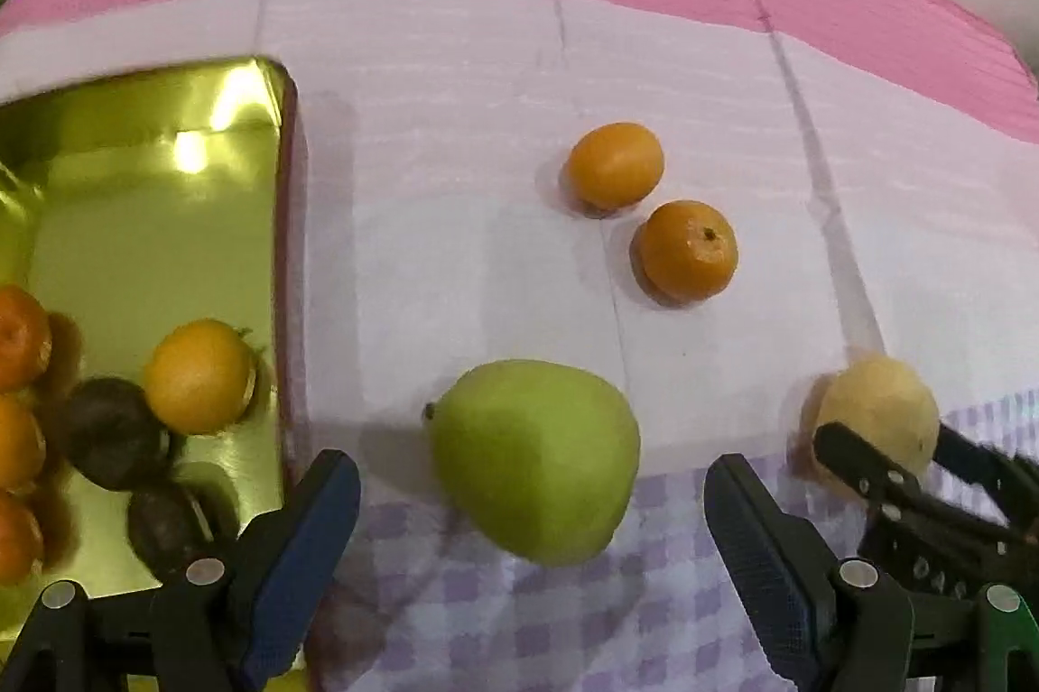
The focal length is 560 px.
**Is it false that the gold tray at x=103, y=205 sits left of the photo's centre?**
no

**If this photo were printed and then turned round through a full circle, which side would the gold tray at x=103, y=205 be on, right or left?**
left

